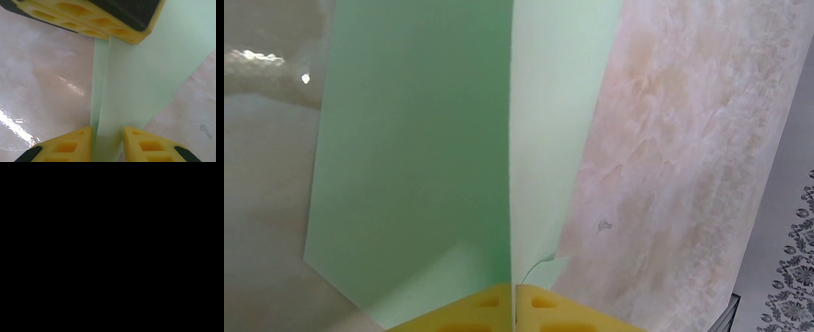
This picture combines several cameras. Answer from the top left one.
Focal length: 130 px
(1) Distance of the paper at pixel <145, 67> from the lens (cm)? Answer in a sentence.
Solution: The distance from the camera to the paper at pixel <145, 67> is 11.2 cm.
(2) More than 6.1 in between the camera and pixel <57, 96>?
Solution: no
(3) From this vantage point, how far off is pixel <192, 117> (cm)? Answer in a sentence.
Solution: The depth of pixel <192, 117> is 11.4 cm.
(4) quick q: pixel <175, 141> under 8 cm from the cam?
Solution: no
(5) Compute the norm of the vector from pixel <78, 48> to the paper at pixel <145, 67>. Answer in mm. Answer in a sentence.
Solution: The actual distance between pixel <78, 48> and the paper at pixel <145, 67> is close to 58 mm.
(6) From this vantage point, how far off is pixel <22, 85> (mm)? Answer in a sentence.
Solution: The camera is separated from pixel <22, 85> by 98 mm.
